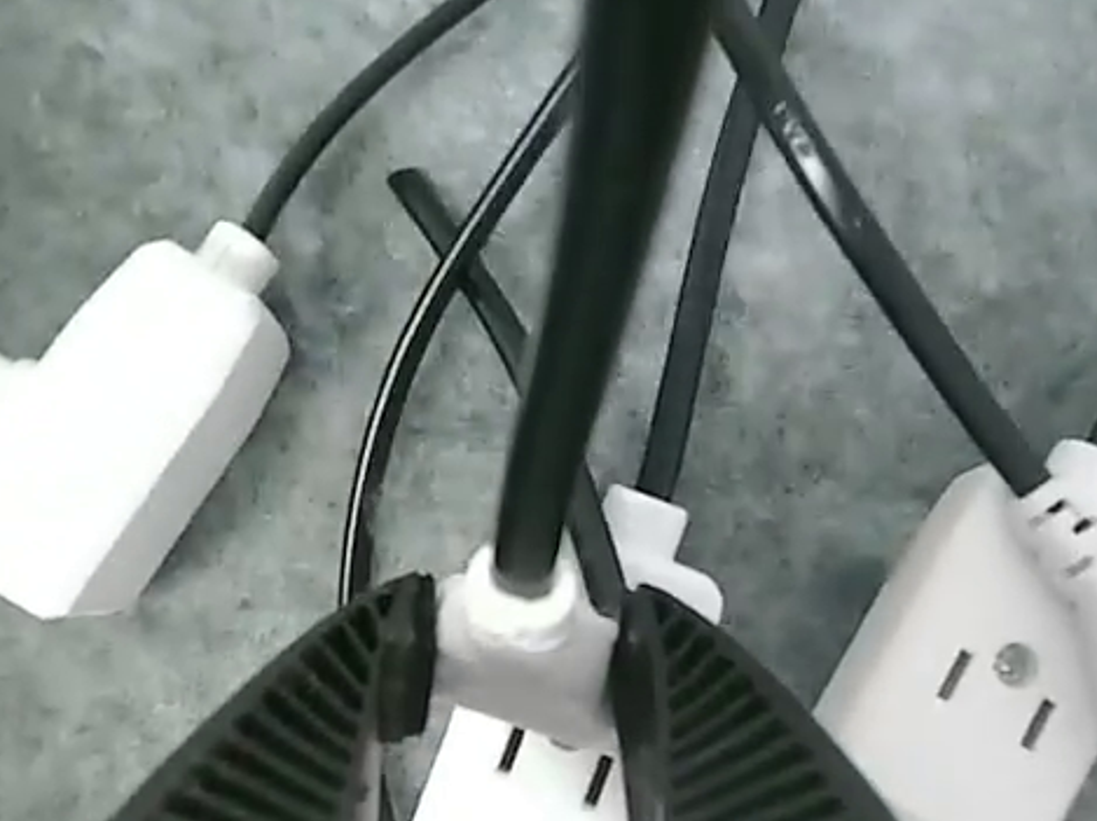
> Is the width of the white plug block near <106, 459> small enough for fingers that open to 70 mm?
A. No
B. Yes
B. Yes
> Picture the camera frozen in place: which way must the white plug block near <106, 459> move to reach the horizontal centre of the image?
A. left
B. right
B. right
